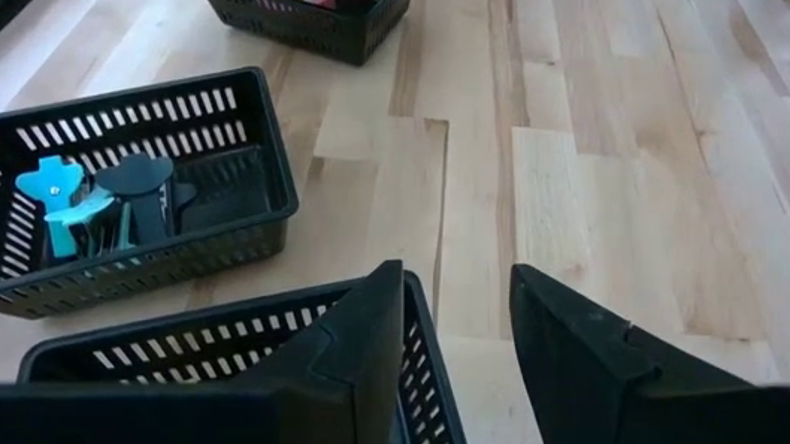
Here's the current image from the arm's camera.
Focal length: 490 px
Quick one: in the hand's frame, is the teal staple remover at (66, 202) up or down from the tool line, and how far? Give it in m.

down 0.031 m

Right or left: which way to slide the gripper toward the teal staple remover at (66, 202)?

left

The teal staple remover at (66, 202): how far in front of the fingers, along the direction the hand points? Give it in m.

0.135 m

